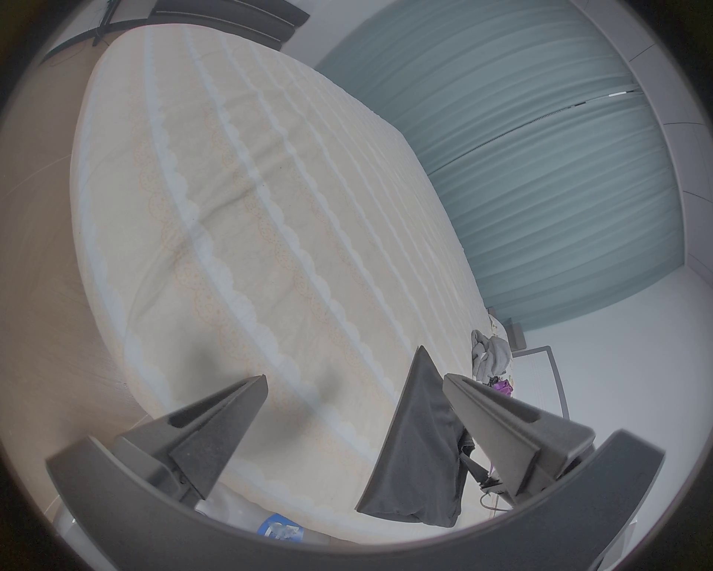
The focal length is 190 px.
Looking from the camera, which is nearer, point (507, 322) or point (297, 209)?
point (297, 209)

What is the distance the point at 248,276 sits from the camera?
0.438ft

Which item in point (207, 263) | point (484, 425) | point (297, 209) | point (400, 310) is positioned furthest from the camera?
point (400, 310)

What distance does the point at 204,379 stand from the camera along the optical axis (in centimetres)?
9.1

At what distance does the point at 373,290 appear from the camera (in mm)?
247

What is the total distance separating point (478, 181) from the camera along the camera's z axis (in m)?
1.194

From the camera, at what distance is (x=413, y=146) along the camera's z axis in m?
1.300

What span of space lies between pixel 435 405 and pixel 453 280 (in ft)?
1.556

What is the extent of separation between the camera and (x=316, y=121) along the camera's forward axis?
0.918 ft

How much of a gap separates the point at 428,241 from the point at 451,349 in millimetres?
298

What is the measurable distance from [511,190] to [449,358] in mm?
1468

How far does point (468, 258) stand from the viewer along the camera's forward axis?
1.496m

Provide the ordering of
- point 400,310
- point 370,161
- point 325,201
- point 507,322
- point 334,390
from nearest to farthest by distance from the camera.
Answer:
point 334,390 → point 325,201 → point 400,310 → point 370,161 → point 507,322

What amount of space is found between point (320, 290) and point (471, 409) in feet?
0.497

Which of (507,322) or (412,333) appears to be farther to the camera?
(507,322)

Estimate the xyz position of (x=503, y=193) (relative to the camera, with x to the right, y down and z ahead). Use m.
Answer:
(1.104, -0.687, 1.141)

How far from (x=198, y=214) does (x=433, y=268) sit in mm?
481

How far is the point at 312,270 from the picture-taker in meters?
0.183

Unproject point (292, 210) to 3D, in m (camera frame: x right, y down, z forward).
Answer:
(-0.065, -0.077, 0.185)

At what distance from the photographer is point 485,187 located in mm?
1191

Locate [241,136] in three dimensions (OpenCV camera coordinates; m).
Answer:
(-0.124, -0.161, 0.156)

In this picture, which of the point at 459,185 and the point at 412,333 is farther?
the point at 459,185

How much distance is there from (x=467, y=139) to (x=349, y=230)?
61.28 inches
